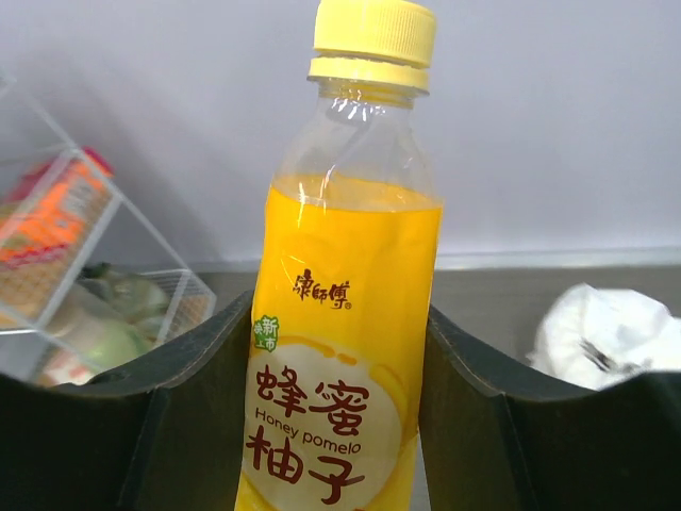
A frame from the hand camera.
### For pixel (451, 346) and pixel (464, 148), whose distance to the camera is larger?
pixel (464, 148)

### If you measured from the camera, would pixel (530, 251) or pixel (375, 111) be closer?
pixel (375, 111)

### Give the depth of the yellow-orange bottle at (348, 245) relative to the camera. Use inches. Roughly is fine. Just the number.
4

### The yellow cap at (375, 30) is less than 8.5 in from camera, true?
Yes

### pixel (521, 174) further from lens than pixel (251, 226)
No

